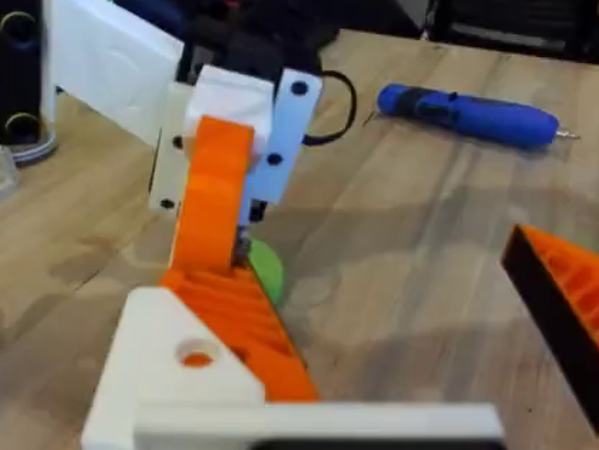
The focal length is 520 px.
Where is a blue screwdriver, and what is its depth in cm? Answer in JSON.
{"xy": [518, 125], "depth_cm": 56.9}
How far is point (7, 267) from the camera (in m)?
0.442
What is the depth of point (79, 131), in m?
0.645
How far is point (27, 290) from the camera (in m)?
0.419
